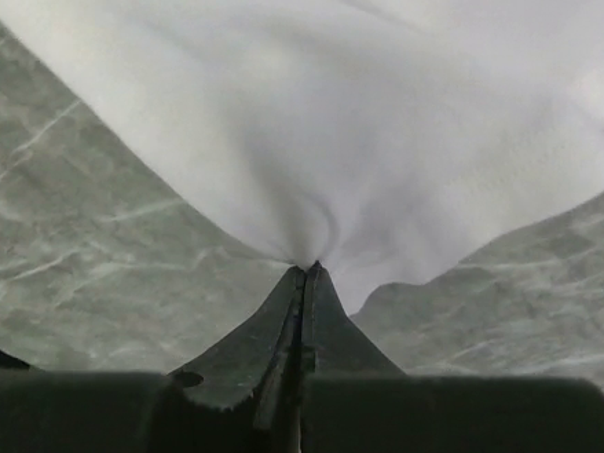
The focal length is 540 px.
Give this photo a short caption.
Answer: Gripper pinching a piece of fabric
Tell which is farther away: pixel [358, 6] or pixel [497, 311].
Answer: Pixel [497, 311]
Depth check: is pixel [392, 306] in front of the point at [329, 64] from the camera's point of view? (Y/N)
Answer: N
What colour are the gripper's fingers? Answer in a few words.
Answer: Dark grey or black
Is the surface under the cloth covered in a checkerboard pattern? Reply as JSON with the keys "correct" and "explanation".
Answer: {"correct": false, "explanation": "The surface has a marbled pattern with pale veins, not a checkerboard."}
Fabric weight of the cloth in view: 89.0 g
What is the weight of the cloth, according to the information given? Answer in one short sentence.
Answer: The cloth weighs 89.0 g.
